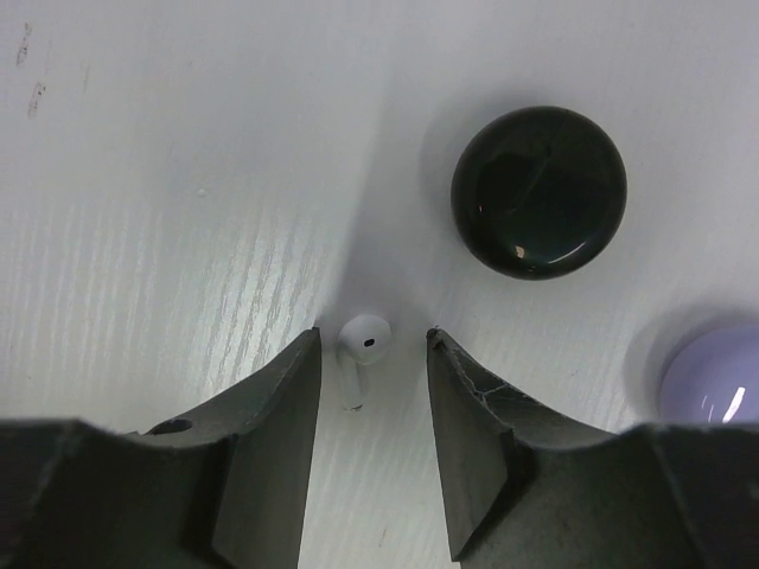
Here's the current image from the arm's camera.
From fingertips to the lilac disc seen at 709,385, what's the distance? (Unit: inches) approx. 4.0 in
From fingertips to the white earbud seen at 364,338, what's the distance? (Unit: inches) approx. 0.1 in
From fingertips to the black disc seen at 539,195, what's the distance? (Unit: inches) approx. 2.6 in
